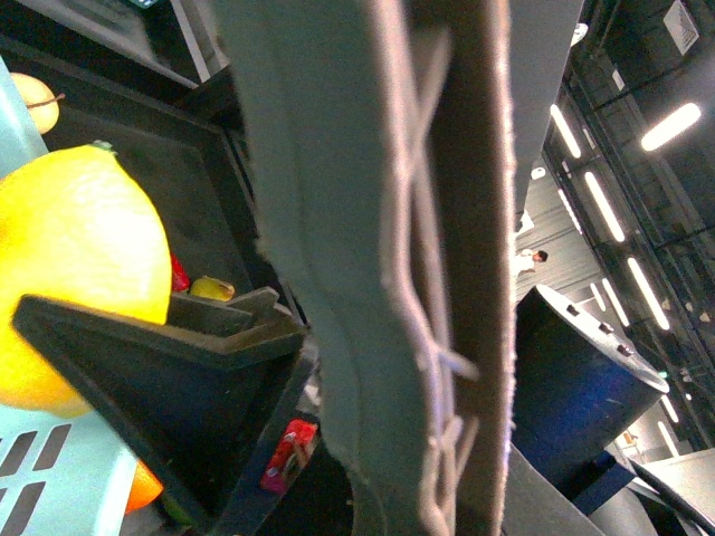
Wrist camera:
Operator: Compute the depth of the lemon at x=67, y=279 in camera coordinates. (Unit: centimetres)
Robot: Looks like 12.3 cm.
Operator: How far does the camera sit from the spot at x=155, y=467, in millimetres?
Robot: The spot at x=155, y=467 sits about 122 mm away.
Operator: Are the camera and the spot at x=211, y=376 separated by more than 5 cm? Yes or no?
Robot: yes
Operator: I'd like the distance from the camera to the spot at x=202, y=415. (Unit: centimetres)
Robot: Its depth is about 12.4 cm.
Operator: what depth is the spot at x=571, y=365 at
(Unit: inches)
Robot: The camera is 6.0 in from the spot at x=571, y=365.
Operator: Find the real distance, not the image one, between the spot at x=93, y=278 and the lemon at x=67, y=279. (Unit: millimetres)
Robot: Somewhere around 6 mm.
